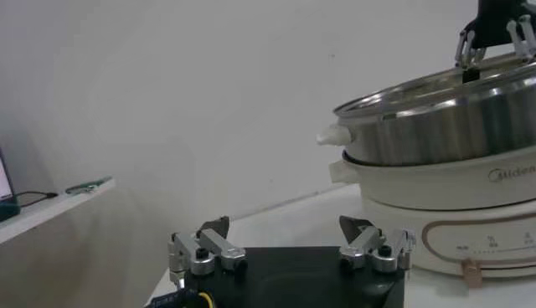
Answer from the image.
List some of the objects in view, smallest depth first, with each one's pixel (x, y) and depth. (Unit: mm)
1. stainless steel steamer pot: [438, 118], 274 mm
2. white electric cooker: [448, 157], 278 mm
3. laptop: [8, 207], 487 mm

